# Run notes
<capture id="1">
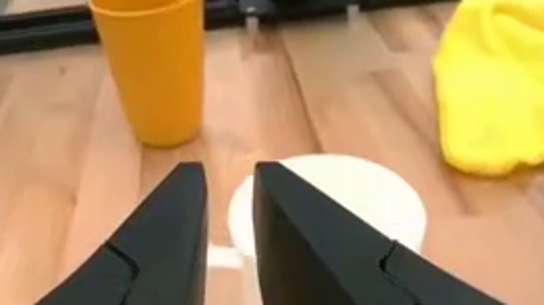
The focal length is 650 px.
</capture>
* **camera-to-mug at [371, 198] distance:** 31.4 centimeters
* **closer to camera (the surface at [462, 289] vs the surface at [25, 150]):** The surface at [462, 289]
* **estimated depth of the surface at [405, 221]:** 29.6 centimeters
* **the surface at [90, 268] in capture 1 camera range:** 6.9 centimeters
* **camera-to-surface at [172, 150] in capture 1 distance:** 50.5 centimeters
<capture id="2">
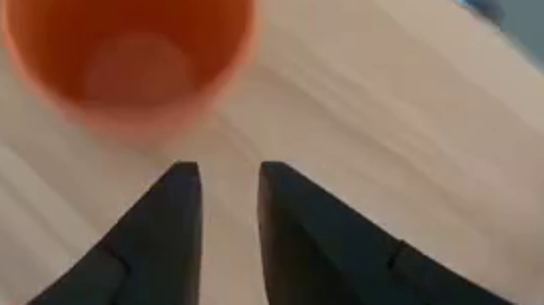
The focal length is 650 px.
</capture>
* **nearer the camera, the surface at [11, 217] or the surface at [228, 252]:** The surface at [228, 252]
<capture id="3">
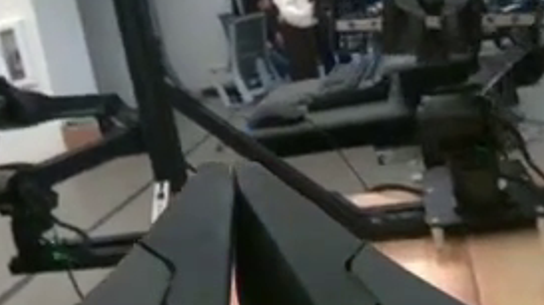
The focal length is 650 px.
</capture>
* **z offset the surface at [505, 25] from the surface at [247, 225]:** 52.6 centimeters
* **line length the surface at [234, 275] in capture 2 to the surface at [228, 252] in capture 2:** 1.0 centimeters
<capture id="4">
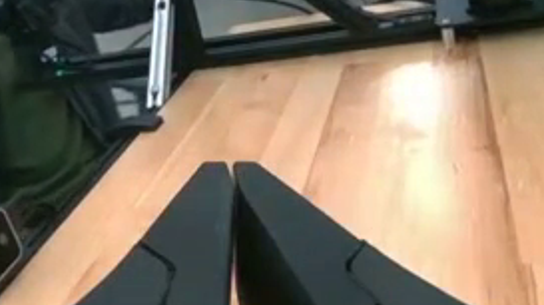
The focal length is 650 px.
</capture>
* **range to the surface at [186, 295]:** 6.5 centimeters
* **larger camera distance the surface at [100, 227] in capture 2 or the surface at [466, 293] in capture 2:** The surface at [100, 227] in capture 2
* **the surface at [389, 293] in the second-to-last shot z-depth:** 6.8 centimeters
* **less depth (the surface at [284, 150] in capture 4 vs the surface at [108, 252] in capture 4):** The surface at [108, 252] in capture 4
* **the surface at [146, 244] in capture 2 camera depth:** 7.5 centimeters
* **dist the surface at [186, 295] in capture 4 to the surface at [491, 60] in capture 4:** 63.9 centimeters
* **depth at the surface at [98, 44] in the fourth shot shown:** 90.8 centimeters
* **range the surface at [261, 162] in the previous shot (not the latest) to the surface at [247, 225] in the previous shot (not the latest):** 70.7 centimeters
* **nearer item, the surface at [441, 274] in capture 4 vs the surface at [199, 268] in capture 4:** The surface at [199, 268] in capture 4
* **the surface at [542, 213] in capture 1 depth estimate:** 43.3 centimeters
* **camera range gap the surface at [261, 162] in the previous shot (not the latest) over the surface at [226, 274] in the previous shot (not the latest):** 72.7 centimeters
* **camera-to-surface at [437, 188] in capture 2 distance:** 30.4 centimeters
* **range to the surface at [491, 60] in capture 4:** 65.6 centimeters
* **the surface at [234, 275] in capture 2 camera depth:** 28.1 centimeters
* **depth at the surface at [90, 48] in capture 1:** 66.9 centimeters
